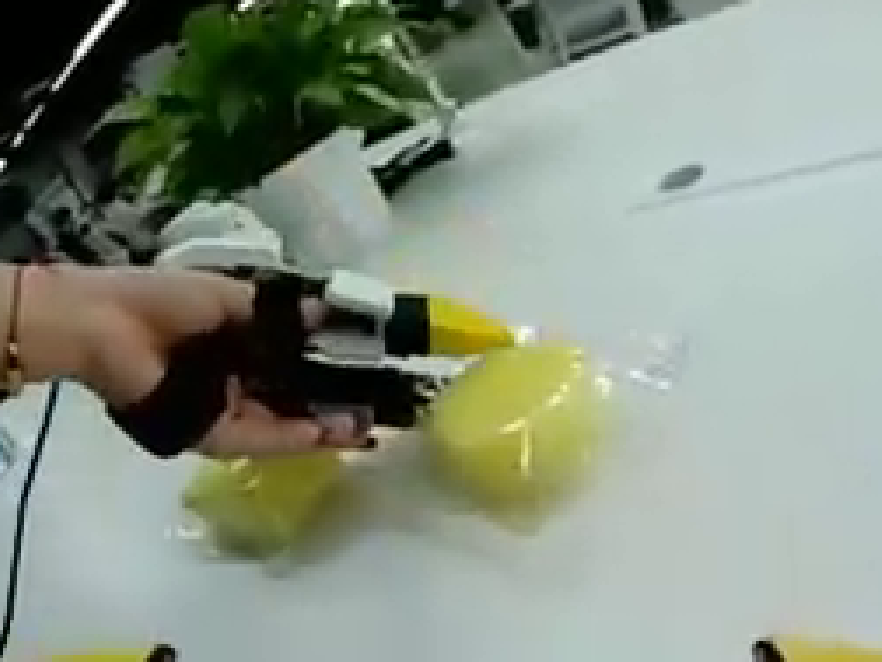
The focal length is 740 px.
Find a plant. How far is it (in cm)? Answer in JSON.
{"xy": [267, 78], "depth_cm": 74.3}
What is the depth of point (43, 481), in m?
0.786
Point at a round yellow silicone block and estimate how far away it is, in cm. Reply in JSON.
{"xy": [516, 429], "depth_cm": 31.9}
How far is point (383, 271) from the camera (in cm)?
73.1
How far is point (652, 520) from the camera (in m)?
0.277
